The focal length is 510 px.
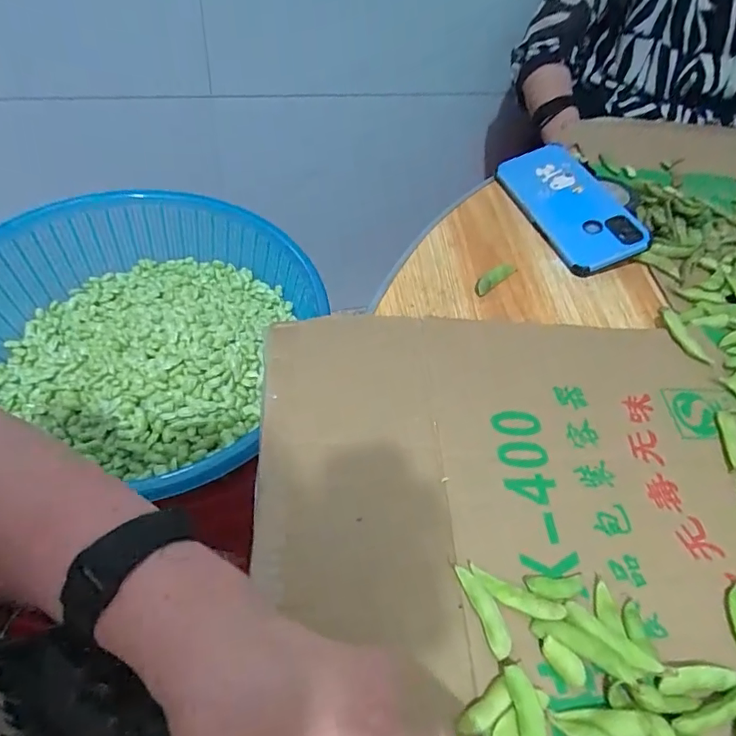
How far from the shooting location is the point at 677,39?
0.76 meters

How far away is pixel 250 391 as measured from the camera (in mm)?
527

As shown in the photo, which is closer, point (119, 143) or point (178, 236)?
point (178, 236)

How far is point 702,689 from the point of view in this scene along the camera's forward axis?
0.27 m

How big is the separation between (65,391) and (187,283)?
0.20m

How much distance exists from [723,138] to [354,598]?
28.26 inches

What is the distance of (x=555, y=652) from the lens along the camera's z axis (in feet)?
0.88

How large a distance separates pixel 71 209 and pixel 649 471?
0.67 metres

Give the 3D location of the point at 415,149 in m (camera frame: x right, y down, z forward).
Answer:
(0.097, -0.446, 1.051)

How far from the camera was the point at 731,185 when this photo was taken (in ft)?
1.91

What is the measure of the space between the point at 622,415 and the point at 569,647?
0.17m

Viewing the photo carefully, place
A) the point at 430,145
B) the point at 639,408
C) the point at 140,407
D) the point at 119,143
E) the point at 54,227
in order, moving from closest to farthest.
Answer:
the point at 639,408
the point at 140,407
the point at 54,227
the point at 119,143
the point at 430,145

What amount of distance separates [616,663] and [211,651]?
0.20 meters

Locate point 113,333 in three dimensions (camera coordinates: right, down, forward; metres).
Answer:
(-0.284, -0.038, 0.573)

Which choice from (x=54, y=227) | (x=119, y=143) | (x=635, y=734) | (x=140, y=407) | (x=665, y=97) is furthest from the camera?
(x=119, y=143)

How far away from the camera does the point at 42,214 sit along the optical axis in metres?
0.60

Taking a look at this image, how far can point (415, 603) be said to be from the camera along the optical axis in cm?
28.3

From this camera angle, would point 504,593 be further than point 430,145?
No

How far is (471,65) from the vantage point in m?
0.87

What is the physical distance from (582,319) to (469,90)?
26.79 inches

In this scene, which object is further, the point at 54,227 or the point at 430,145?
the point at 430,145

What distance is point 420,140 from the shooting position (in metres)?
1.03

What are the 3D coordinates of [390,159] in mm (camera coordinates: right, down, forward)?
(47, -430, 1058)
